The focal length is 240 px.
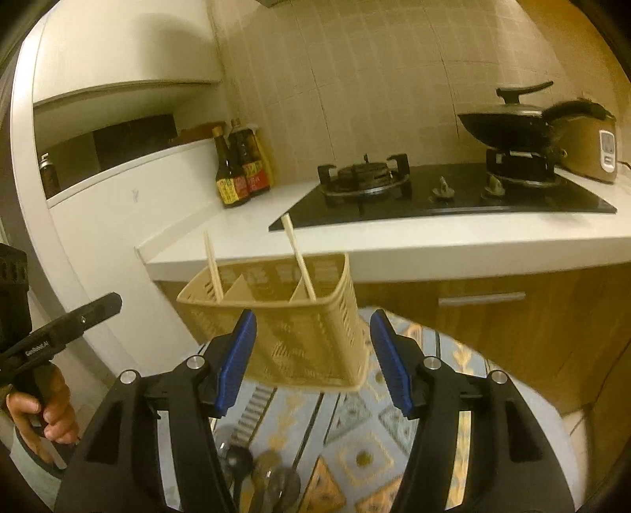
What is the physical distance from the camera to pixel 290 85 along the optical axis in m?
0.71

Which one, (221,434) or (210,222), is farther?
(210,222)

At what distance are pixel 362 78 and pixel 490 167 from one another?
1.650 ft

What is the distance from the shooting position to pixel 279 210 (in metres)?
0.56

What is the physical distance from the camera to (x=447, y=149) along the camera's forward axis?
0.67 meters

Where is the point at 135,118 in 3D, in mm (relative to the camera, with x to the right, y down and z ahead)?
(-748, -574, 679)

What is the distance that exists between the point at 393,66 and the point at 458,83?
222 millimetres

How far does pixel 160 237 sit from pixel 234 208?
0.27 m

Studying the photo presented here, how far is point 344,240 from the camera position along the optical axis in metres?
0.34

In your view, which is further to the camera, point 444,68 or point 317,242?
point 444,68

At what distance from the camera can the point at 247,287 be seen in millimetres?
284

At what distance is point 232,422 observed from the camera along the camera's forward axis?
0.24 meters

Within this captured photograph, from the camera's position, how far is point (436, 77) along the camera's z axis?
555 millimetres

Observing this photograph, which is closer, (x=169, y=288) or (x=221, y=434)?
(x=221, y=434)

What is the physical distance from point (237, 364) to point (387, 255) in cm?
24.2

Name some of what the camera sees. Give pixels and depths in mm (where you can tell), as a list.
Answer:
- brown rice cooker (587, 146)
- dark spoon (239, 462)
- glossy black stove (434, 201): 366 mm
- small round table (480, 361): 214 mm
- dark wok (501, 126): 336 mm

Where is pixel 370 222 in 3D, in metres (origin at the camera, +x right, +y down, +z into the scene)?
(0.085, -0.053, 0.365)

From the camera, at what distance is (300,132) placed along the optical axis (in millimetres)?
803
